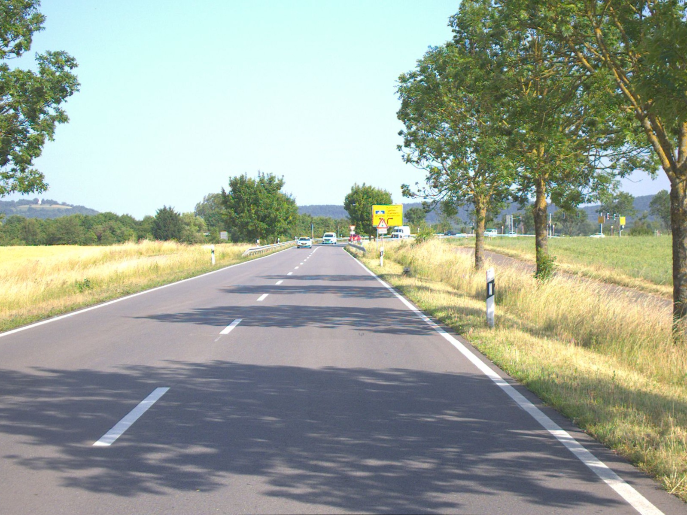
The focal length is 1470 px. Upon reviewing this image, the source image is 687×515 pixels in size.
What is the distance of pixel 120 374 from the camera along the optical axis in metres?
16.0

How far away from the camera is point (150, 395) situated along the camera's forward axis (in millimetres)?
13922

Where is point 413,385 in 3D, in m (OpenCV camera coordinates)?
(0.71, 1.29, 14.91)

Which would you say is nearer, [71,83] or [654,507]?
[654,507]

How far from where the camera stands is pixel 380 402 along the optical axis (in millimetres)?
13370

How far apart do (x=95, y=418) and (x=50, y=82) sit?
15567 mm

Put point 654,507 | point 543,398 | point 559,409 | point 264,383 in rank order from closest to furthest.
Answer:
point 654,507, point 559,409, point 543,398, point 264,383

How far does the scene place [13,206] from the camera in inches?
1141

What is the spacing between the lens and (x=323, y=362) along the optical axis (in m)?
17.6

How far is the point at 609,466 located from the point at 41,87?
19327 millimetres

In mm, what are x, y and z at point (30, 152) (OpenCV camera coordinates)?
(-5967, -1999, 28055)

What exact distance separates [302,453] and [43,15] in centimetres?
2050

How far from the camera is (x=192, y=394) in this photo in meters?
14.0

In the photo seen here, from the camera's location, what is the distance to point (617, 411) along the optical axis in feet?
40.8

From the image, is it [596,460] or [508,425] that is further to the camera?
[508,425]

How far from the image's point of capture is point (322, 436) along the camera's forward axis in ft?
36.5

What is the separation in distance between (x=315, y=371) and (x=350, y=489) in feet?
24.4

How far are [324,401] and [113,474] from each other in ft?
14.4

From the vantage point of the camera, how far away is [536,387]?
14757 millimetres

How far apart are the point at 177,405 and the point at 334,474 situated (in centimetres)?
395

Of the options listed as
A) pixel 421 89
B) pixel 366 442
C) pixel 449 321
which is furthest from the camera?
pixel 421 89

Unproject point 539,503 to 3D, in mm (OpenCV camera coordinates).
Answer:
(1120, 1397, 8417)
